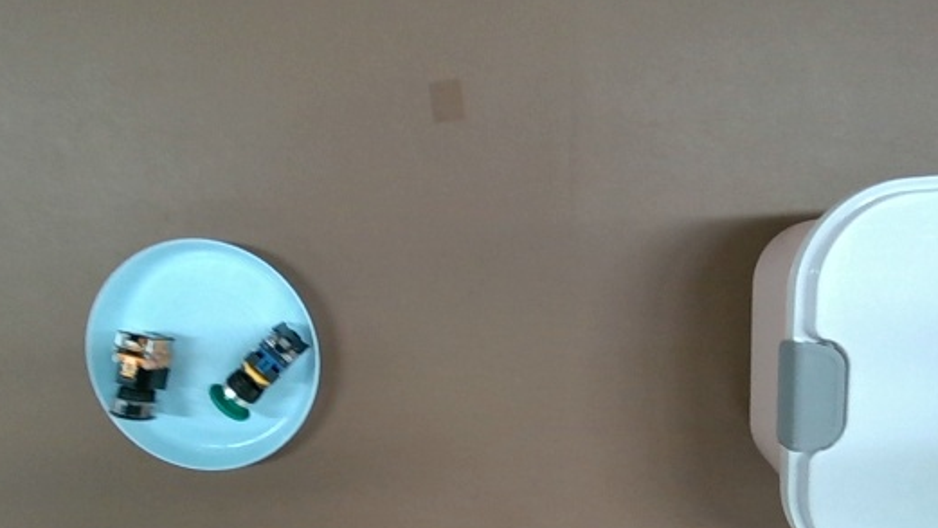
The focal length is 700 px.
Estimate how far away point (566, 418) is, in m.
0.56
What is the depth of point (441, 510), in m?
0.58
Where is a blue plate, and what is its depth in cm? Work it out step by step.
Position in the image: (209, 294)
Opposite edges: (202, 240), (202, 469)
Apparent span = 469 - 240 = 229 px
True span ≈ 18.4 cm
Distance from the camera = focal length * true span / apparent span = 700 * 18.4 / 229 = 56.2 cm
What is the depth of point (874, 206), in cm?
37.5
